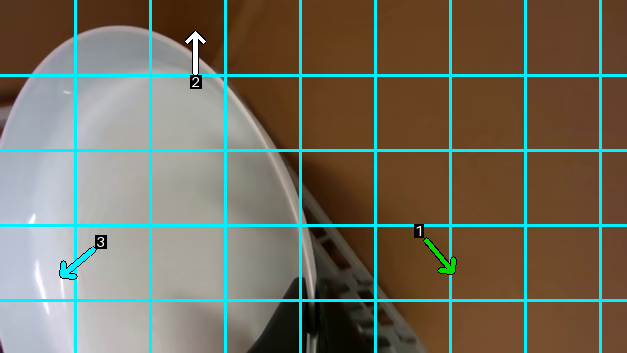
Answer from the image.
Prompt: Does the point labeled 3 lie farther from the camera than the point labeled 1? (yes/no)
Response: No.

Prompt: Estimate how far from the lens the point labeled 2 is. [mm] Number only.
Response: 440

